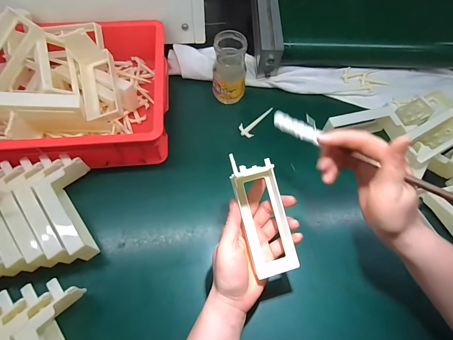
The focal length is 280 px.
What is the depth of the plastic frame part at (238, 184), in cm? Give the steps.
Opposite edges: (231, 153), (264, 279)
True span ≈ 15.6 cm
Apparent span = √((264 - 231)² + (279 - 153)²) = 130 px
Depth = focal length × true span / apparent span = 280 × 15.6 / 130 = 33.6 cm
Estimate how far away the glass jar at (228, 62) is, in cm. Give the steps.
Opposite edges: (231, 29), (228, 104)
True span ≈ 13.4 cm
Apparent span = √((231 - 228)² + (104 - 29)²) = 75 px
Depth = focal length × true span / apparent span = 280 × 13.4 / 75 = 50.0 cm
